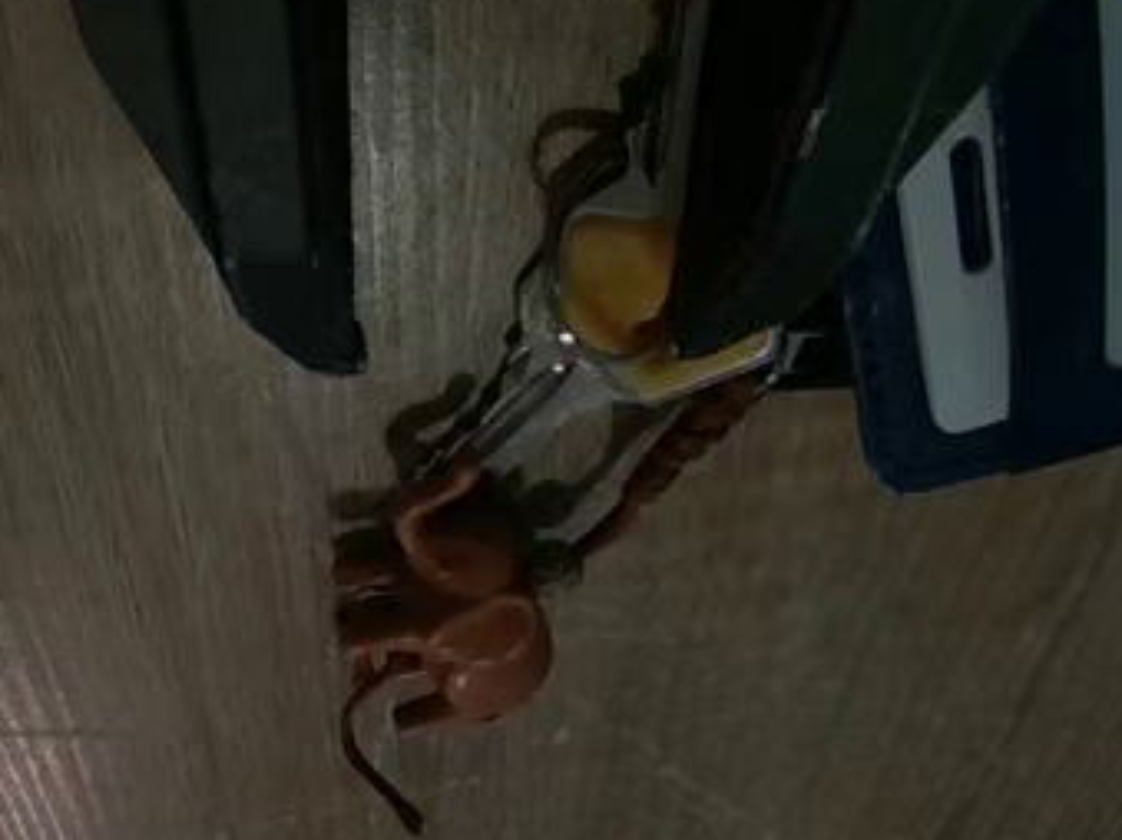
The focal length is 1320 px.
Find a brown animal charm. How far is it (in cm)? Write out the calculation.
Pixel: (435, 596)
Endpoints: (345, 650), (550, 642)
Size in the image = √((550 - 345)² + (650 - 642)²) = 205 px
Actual size ≈ 2.5 cm
Depth = focal length × actual size / size in the image = 1320 × 2.5 / 205 = 16.1 cm
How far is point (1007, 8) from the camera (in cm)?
6.9
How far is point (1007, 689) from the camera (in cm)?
19.4
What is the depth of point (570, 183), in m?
0.124
